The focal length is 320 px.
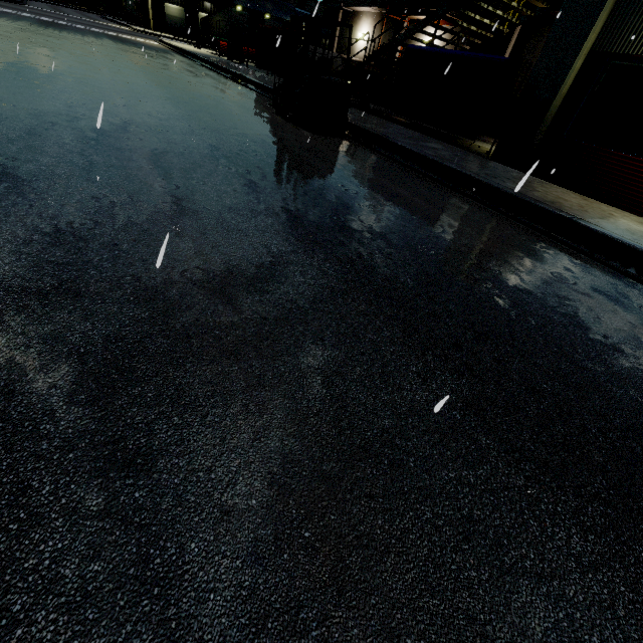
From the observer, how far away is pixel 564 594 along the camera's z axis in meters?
1.26

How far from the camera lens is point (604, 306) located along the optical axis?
3412 millimetres

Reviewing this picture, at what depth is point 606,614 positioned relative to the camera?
1233mm

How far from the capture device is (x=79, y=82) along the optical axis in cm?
739

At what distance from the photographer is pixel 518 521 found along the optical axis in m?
1.45

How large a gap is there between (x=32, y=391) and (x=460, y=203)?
19.9ft

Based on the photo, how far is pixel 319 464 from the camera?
1.47 meters

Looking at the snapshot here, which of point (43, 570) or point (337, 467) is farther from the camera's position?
point (337, 467)

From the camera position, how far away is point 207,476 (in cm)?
134

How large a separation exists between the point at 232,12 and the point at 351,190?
5420 cm

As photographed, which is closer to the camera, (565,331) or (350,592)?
(350,592)

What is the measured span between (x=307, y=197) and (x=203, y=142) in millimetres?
2563

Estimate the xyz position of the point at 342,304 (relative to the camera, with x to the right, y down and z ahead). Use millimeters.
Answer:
(160, -129, 2502)

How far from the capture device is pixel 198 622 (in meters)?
1.00

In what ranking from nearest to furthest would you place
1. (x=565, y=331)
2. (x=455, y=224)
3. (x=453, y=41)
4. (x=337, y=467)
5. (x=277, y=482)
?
(x=277, y=482), (x=337, y=467), (x=565, y=331), (x=455, y=224), (x=453, y=41)

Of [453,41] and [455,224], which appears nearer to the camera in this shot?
[455,224]

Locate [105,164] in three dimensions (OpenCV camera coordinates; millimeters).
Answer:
(-2562, -1869, 3822)

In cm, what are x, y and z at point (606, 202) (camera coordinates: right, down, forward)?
(642, -268, 725)

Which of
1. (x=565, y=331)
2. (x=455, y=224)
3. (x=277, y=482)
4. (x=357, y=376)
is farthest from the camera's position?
(x=455, y=224)

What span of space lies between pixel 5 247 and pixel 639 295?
6.23 m

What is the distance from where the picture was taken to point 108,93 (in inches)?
277

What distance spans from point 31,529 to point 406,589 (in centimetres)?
133

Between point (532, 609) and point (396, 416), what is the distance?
2.88ft
